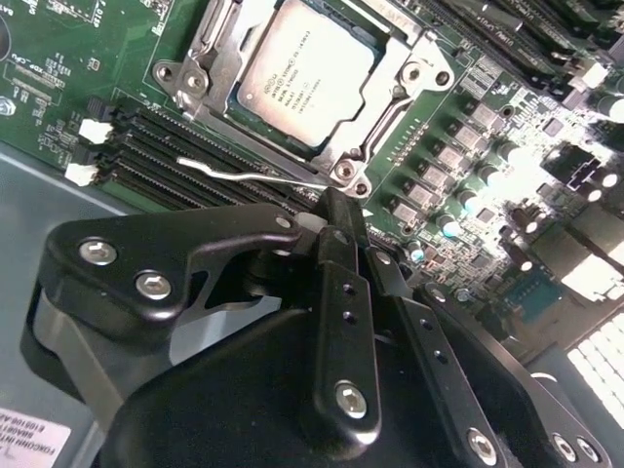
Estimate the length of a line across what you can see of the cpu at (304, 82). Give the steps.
True size ≈ 4.4 cm
Opposite edges: (277, 128), (339, 26)
Size in pixels = √((339 - 277)² + (128 - 26)²) = 119 px
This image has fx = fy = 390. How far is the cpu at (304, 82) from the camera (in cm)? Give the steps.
Depth = focal length · true size / size in pixels = 390 · 4.4 / 119 = 14.4 cm
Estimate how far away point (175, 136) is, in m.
0.164
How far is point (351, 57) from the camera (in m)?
0.144
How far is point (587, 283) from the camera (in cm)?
17.0
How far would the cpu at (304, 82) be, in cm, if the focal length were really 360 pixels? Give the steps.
Depth = focal length · true size / size in pixels = 360 · 4.4 / 119 = 13.3 cm
